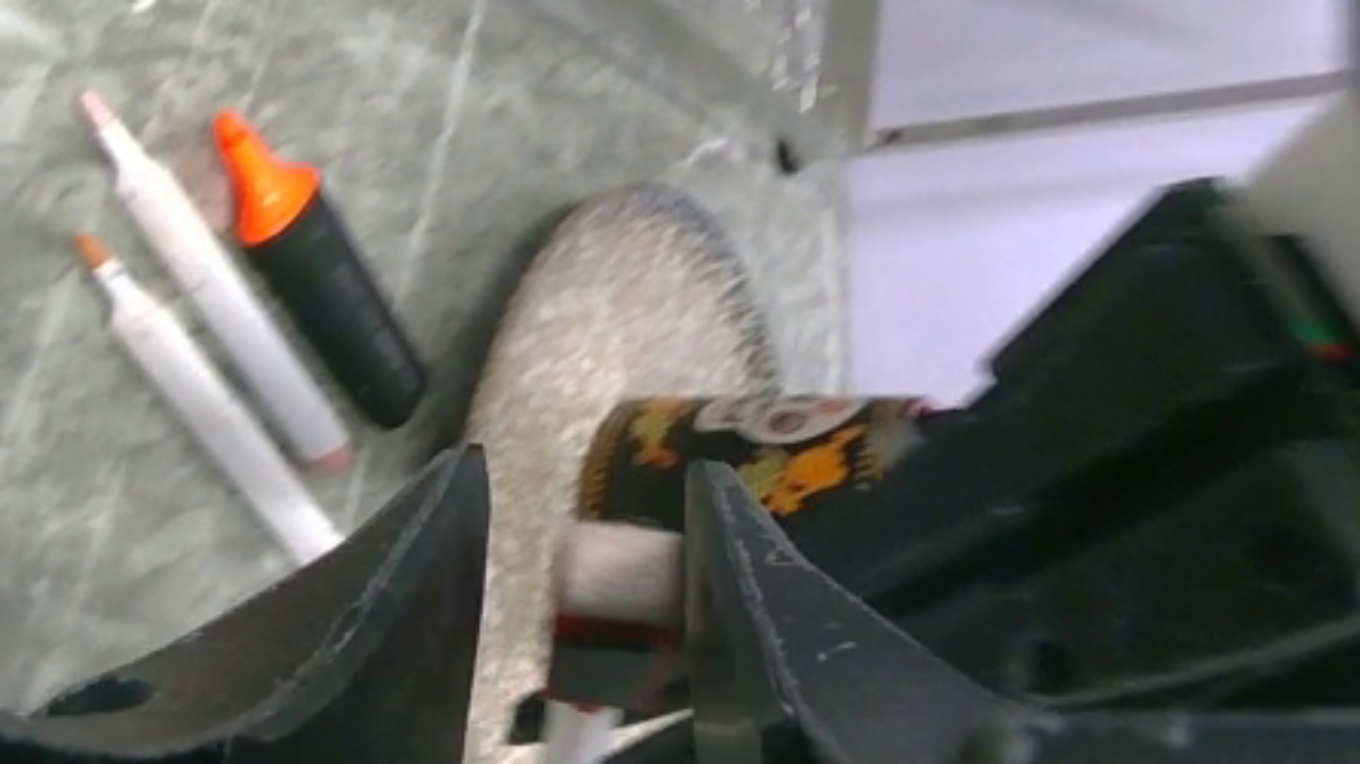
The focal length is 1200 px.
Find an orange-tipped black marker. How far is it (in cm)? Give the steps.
Position in the image: (294, 239)
Edge pixels: (271, 289), (352, 245)
Size in the image = √((352 − 271)² + (289 − 245)²) = 92 px
Real size ≈ 2.3 cm
Depth = focal length × real size ÷ size in the image = 1200 × 2.3 ÷ 92 = 30.0 cm
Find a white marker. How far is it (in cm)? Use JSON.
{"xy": [166, 218], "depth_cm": 26.5}
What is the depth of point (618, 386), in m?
0.45
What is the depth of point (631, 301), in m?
0.46
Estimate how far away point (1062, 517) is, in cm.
16.1
